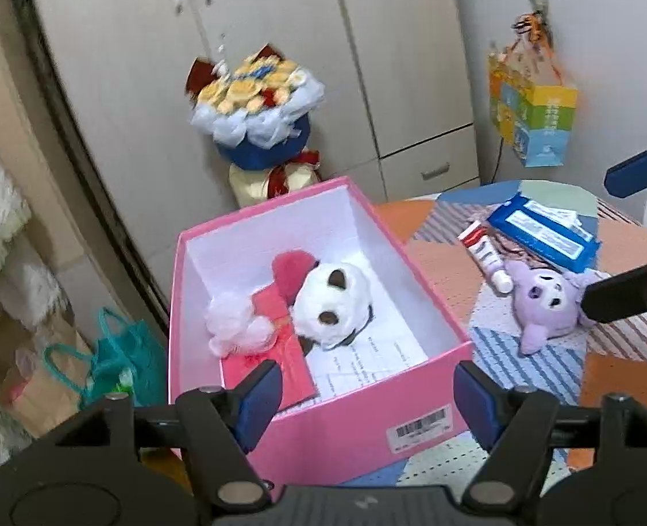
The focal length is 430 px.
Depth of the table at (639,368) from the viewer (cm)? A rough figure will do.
30 cm.

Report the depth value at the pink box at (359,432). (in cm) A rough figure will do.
27 cm.

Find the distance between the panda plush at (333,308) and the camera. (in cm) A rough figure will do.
39 cm.

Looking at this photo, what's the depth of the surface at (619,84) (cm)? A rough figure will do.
64 cm.

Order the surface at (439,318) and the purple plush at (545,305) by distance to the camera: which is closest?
The surface at (439,318).

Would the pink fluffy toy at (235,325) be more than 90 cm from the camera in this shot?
No.

